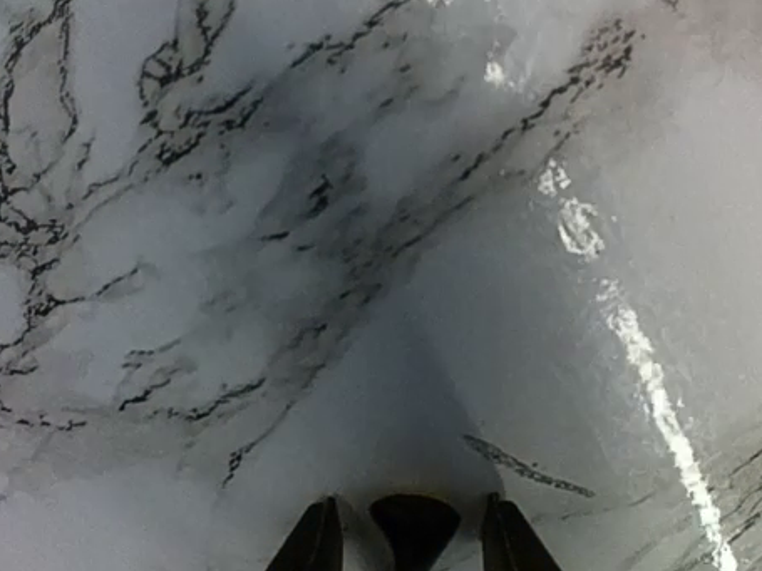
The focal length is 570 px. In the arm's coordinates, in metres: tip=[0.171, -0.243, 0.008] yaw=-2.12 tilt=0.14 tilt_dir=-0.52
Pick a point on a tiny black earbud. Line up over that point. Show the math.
Tiny black earbud: at (411, 545)
Going straight down, the gripper lands at: (412, 528)
Offset right in the image ≈ 0.000 m
Offset up in the image ≈ -0.004 m
Image right, in the arm's axes = (cos(yaw), sin(yaw)) = (cos(-2.12), sin(-2.12)) = (-0.522, -0.853)
Image up, in the arm's axes = (-sin(yaw), cos(yaw)) = (0.853, -0.522)
Move = offset right × image right + offset up × image up = 0.000 × (-0.522, -0.853) + (-0.004) × (0.853, -0.522) = (-0.003, 0.002) m
Goal = tip + move = (0.171, -0.243) + (-0.003, 0.002) = (0.168, -0.241) m
Distance to move = √((-0.003)² + 0.002²) = 0.004 m
Lined up before the move (within 0.02 m)? 0.004 < 0.02, so yes
